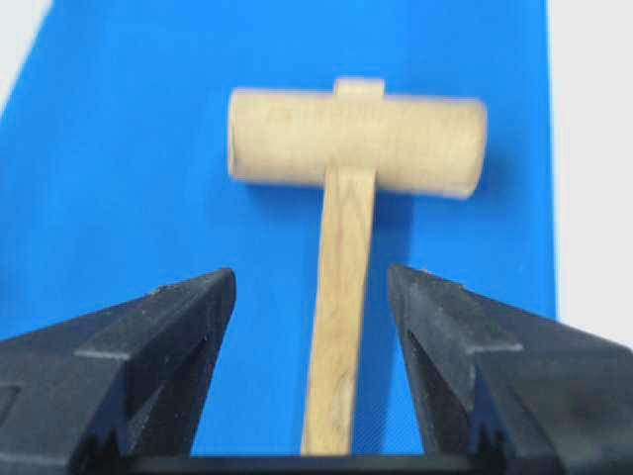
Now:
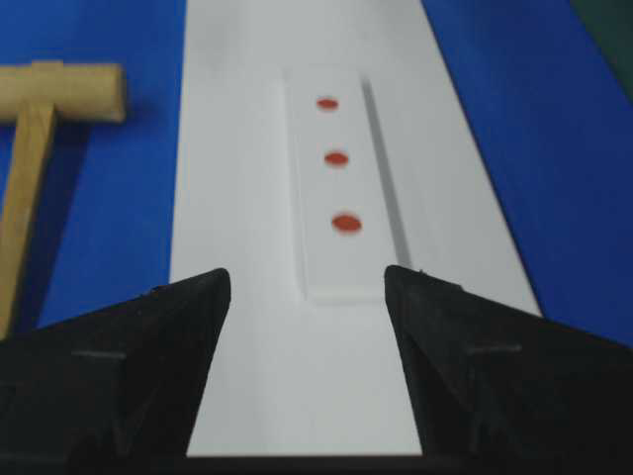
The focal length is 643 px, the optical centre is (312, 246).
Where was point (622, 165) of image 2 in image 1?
out of view
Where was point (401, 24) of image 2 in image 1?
out of view
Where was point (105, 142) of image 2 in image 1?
[444, 230]
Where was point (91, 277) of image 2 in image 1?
out of view
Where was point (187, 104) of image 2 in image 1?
[571, 165]
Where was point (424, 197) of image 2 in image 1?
out of view
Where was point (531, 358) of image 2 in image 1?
on the gripper
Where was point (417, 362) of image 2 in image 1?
on the gripper
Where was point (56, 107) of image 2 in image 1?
[378, 175]
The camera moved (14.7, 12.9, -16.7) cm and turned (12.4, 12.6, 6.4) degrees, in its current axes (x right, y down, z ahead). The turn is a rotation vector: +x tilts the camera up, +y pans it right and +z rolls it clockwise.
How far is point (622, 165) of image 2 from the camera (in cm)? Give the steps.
Same point in image 1: out of view, so can't triangulate
Depth by eye ≈ 47.5 cm
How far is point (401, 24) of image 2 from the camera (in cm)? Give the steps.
Same point in image 1: out of view, so can't triangulate
Depth by eye ≈ 57.7 cm
